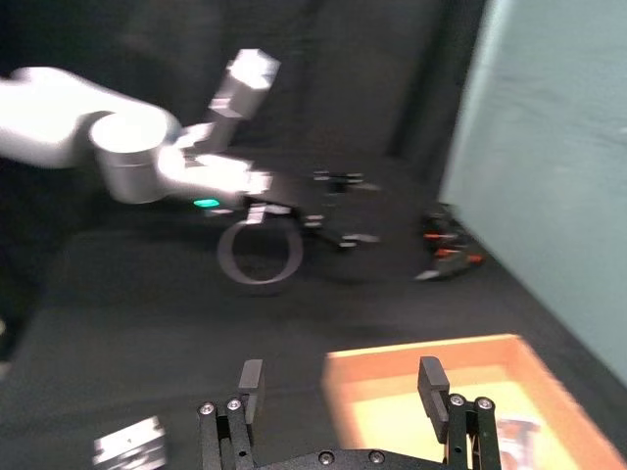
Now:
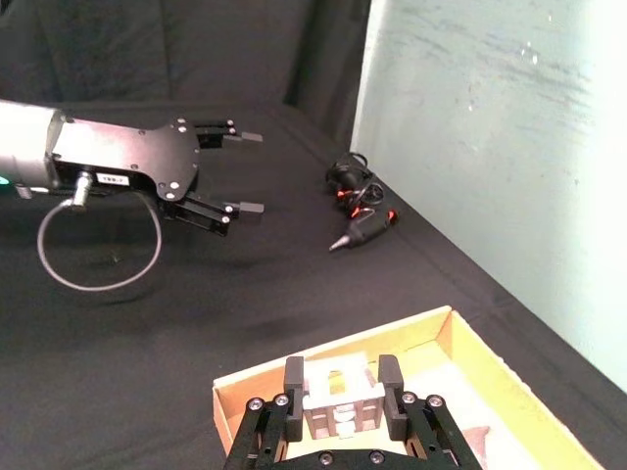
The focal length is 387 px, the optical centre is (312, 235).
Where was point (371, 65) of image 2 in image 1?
[468, 123]
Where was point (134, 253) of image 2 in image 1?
[270, 262]
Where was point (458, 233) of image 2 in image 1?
[542, 286]
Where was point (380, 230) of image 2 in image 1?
[464, 270]
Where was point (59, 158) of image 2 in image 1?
[247, 193]
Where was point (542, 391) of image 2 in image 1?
[598, 421]
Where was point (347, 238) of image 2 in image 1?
[435, 272]
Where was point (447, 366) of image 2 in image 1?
[509, 384]
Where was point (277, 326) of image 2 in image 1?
[372, 330]
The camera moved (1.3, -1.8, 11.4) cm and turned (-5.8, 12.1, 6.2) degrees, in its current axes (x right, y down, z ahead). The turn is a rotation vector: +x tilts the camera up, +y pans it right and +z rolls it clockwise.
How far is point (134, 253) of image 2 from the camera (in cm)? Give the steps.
In image 1: (270, 262)
Lens distortion: small
Without the rotation = (270, 262) rotated by (5.8, -12.1, -6.2) degrees = (186, 232)
Disparity in x = 186 - 134 = 52 px
Pixels from centre = 186 - 312 = -126 px
Depth = (focal length * move right - pixels from centre * move ahead) / disparity = (387 * 1.3 - (-126) * 11.4) / 52 = (503.1 - (-1436.4)) / 52 = 1939.5 / 52 = 37.3 cm
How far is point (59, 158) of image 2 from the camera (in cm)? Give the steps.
In image 1: (247, 193)
Lens distortion: small
Without the rotation = (247, 193) rotated by (5.8, -12.1, -6.2) degrees = (150, 161)
Disparity in x = 150 - 59 = 91 px
Pixels from centre = 150 - 312 = -162 px
Depth = (focal length * move right - pixels from centre * move ahead) / disparity = (387 * 1.3 - (-162) * 11.4) / 91 = (503.1 - (-1846.8)) / 91 = 2349.9 / 91 = 25.8 cm
